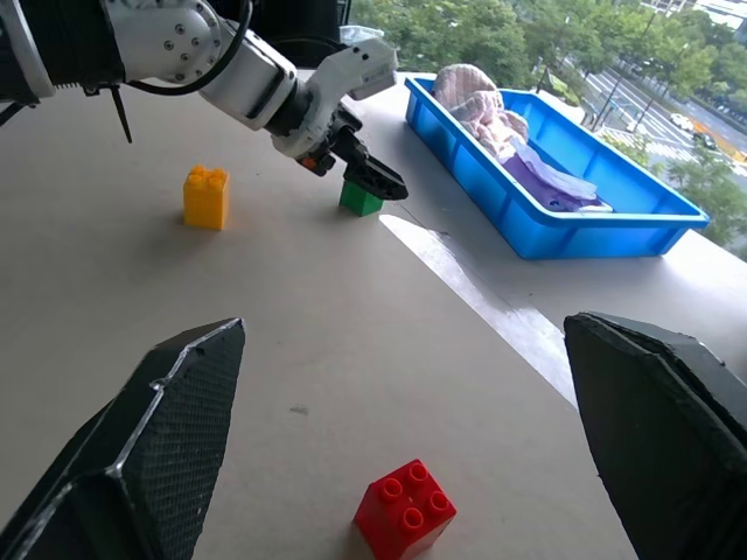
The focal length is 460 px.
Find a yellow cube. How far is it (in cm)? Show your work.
Location: (206, 187)
Opposite edges: (206, 169), (206, 226)
Span in the image = 226 - 169 = 57 px
Actual span ~ 4.5 cm
Depth = focal length * actual span / span in the image = 460 * 4.5 / 57 = 36.3 cm
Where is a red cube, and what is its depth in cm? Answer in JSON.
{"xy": [405, 510], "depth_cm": 20.0}
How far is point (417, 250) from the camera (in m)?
0.414
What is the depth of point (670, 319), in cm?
42.1
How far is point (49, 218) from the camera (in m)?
0.341
